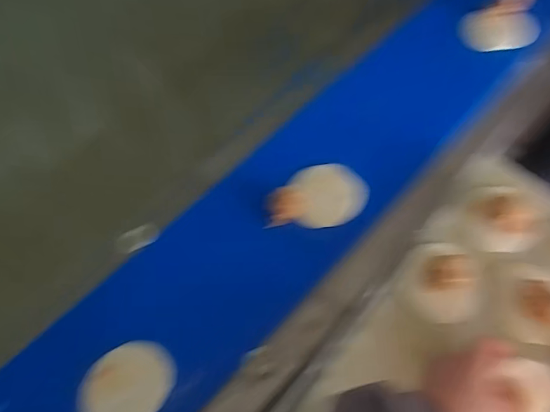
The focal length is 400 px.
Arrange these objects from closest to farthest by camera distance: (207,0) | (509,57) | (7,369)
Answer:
(7,369) < (509,57) < (207,0)

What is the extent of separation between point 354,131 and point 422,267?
344 mm

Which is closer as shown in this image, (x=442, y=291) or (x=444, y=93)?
(x=442, y=291)

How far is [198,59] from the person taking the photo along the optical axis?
40.75 inches

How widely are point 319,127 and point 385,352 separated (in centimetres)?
41.5

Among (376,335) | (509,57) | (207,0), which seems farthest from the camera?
(207,0)

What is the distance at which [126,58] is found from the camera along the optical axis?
1.108m

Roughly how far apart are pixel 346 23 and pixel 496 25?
1.513 ft

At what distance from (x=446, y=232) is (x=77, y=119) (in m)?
1.479

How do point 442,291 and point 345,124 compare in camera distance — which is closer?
point 442,291

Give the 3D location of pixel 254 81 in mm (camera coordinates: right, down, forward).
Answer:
(-52, -325, 1089)

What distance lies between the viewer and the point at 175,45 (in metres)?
1.007

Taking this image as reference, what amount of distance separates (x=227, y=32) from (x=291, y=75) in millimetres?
191

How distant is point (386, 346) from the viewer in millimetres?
409

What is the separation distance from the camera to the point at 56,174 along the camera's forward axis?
152.5 cm

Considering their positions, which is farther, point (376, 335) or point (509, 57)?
point (509, 57)

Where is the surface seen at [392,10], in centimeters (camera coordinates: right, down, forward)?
(29.7, -48.4, 103.2)

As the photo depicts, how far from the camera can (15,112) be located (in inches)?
56.36

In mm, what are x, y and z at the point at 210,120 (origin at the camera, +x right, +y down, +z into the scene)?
(-163, -215, 1055)

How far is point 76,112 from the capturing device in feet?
5.138

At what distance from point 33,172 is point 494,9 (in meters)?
1.522

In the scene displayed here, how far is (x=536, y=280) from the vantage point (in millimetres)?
443

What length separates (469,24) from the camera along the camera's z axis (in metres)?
0.692
